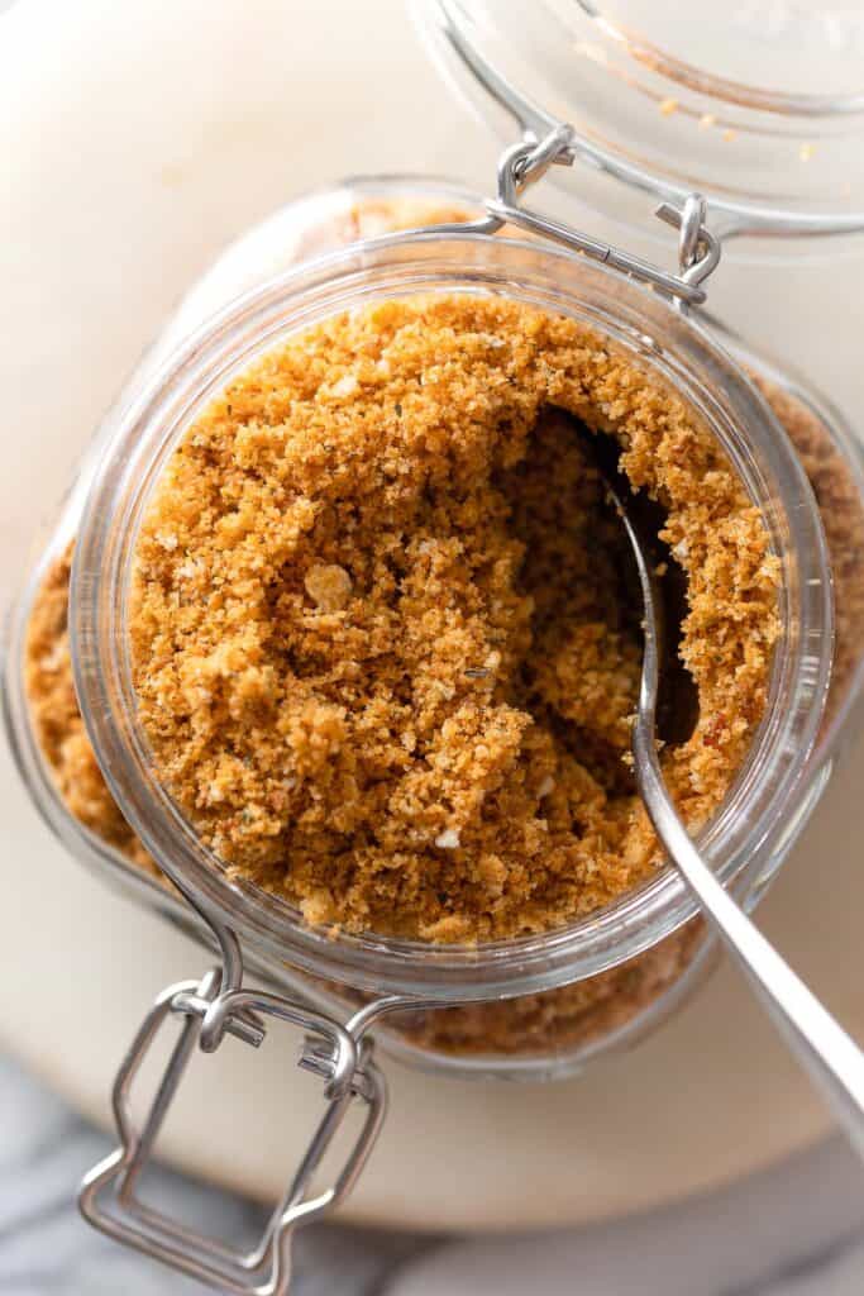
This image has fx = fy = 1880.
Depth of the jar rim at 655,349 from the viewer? about 9.7 inches
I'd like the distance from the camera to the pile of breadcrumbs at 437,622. about 9.4 inches
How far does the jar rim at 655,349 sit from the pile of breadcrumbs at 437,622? about 1.8 inches
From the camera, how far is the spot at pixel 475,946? about 9.6 inches
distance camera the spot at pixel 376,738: about 9.4 inches
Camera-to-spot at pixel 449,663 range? about 9.4 inches
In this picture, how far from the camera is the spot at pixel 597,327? about 9.7 inches
